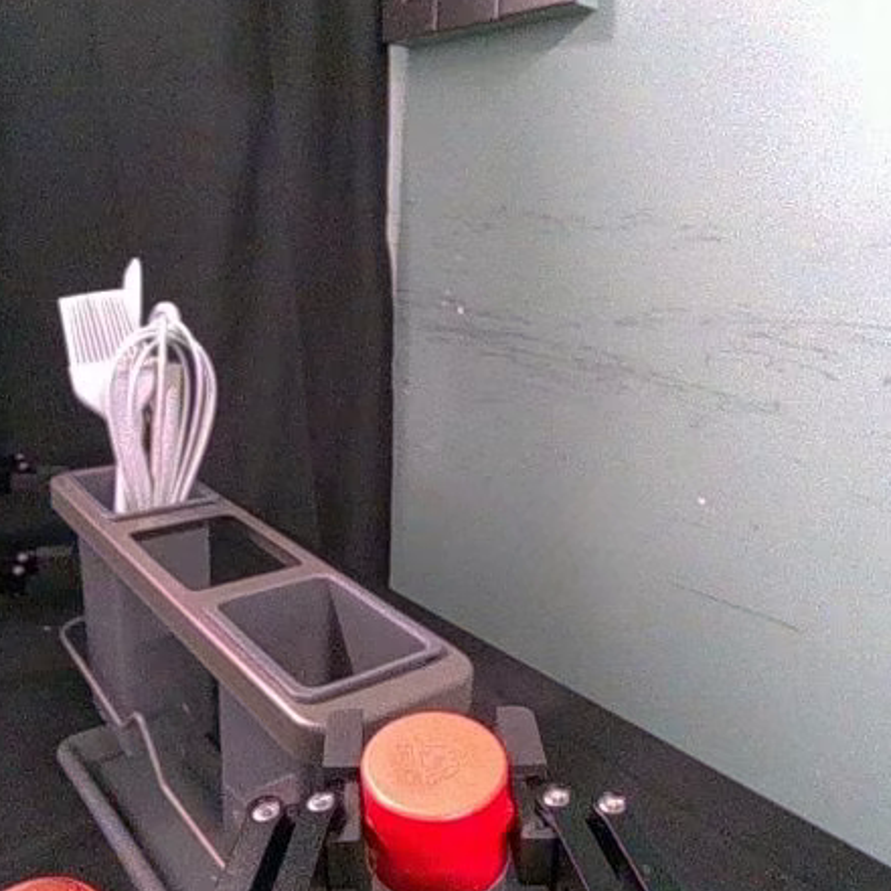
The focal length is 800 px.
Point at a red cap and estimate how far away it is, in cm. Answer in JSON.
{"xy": [432, 768], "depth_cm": 13.2}
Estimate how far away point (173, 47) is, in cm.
84.8
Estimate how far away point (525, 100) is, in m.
0.814
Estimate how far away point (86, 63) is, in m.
0.811
